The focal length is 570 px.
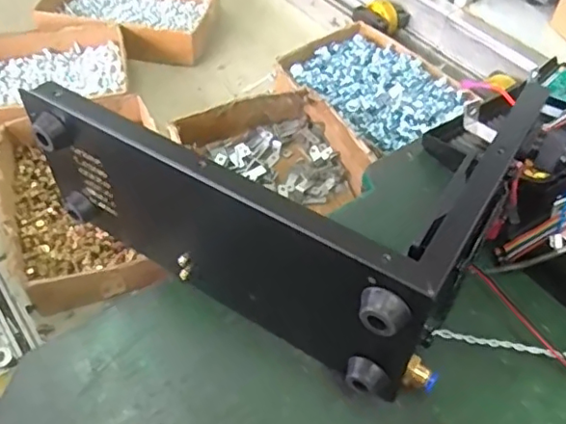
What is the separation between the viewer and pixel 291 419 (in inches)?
13.76

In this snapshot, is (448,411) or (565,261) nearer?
(448,411)

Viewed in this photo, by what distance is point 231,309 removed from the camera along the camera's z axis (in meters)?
0.403

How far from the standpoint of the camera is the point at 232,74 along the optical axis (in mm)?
715

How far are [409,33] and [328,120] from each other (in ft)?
0.699

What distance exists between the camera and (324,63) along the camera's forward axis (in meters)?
0.669

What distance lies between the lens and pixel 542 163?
1.153 ft

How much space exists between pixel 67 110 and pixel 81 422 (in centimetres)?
19.4

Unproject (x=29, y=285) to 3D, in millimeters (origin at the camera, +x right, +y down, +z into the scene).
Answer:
(-201, 59, 454)

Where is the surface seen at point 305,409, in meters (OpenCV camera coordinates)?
(0.014, 0.122, 0.354)

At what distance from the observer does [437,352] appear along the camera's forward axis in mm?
386

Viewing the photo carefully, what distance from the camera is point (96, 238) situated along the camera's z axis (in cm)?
51.5

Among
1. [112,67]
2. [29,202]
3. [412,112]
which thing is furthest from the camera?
[112,67]

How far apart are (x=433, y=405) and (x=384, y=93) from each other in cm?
36.1

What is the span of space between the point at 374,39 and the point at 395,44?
30 mm

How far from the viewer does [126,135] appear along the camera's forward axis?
0.343 meters

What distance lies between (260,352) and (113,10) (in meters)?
0.577

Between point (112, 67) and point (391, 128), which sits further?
point (112, 67)

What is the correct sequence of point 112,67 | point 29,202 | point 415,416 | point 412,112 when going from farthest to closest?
point 112,67
point 412,112
point 29,202
point 415,416

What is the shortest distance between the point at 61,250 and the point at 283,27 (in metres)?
0.440

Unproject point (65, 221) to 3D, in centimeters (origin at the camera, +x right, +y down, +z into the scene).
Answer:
(-20.2, 0.8, 53.0)

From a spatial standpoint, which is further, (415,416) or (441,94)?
(441,94)

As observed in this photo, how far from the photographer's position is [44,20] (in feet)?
2.292
